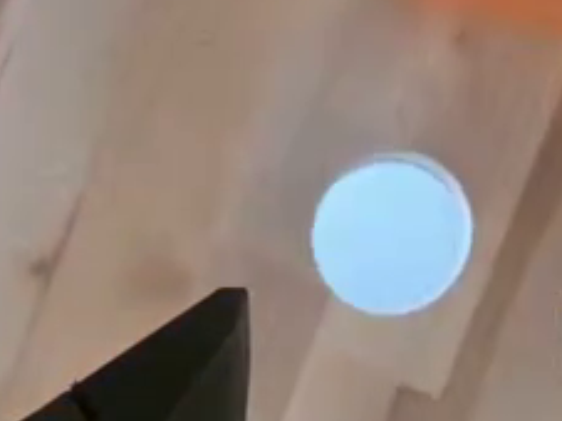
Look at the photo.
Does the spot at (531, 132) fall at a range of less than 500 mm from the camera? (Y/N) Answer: Y
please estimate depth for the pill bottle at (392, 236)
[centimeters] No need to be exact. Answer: 18
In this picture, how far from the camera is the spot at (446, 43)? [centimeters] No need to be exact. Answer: 24
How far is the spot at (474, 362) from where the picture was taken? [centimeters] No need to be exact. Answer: 25
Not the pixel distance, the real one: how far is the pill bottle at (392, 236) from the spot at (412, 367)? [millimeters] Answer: 85
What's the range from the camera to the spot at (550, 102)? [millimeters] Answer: 240
